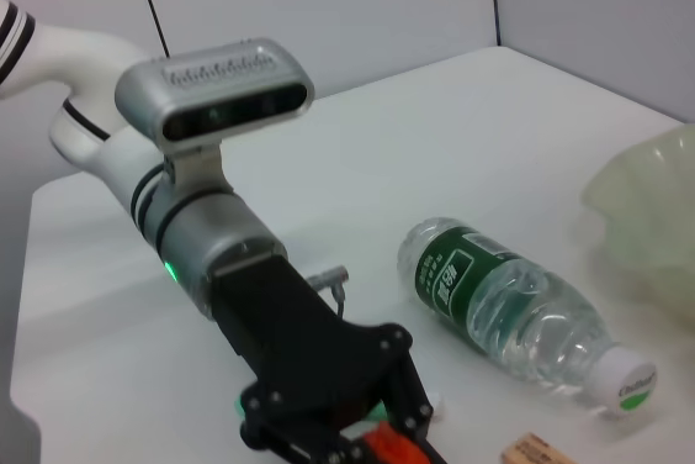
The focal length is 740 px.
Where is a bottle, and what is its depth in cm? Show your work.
Position in the image: (515, 310)
Edge pixels: (410, 232), (639, 404)
Span in pixels = √((639 − 410)² + (404 − 232)²) = 286 px
True span ≈ 17.7 cm
Distance from the camera = focal length × true span / span in pixels = 740 × 17.7 / 286 = 45.8 cm
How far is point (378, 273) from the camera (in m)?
0.562
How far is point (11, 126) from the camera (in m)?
0.845
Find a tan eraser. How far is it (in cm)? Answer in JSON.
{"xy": [535, 463], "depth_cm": 36.9}
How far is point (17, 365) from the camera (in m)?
0.557
